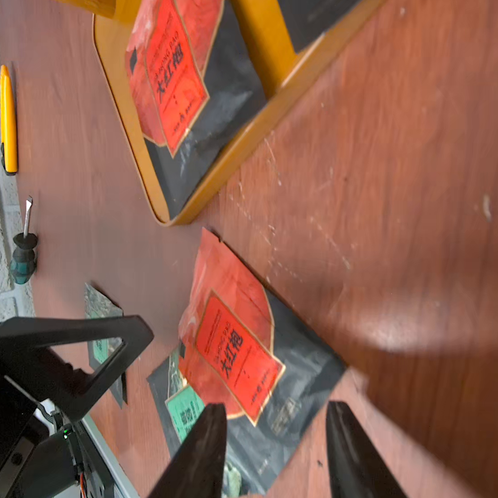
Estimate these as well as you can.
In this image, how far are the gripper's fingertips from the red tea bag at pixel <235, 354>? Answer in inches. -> Around 2.1 inches
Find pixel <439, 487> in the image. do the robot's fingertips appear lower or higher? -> Higher
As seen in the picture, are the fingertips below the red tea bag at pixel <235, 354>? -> Yes
